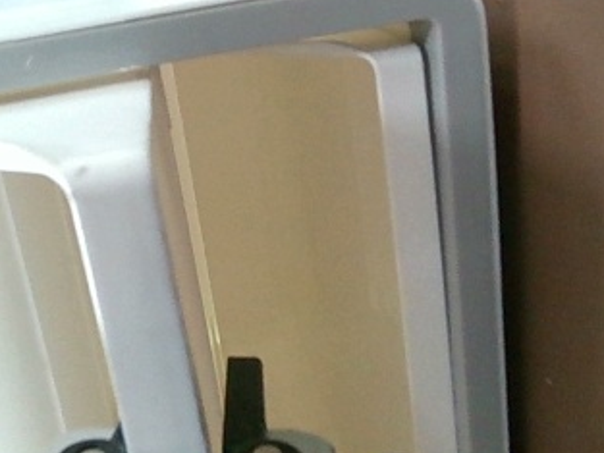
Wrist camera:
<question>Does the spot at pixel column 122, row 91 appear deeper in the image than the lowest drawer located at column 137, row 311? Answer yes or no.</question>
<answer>yes</answer>
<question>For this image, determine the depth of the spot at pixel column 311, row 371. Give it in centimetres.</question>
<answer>24.3</answer>
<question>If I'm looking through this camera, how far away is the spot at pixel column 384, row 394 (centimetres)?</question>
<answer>22.6</answer>
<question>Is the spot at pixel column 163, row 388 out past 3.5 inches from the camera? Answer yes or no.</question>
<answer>yes</answer>
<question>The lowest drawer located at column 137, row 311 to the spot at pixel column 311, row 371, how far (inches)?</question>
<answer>5.2</answer>
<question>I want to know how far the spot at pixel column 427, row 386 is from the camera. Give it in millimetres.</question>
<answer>214</answer>
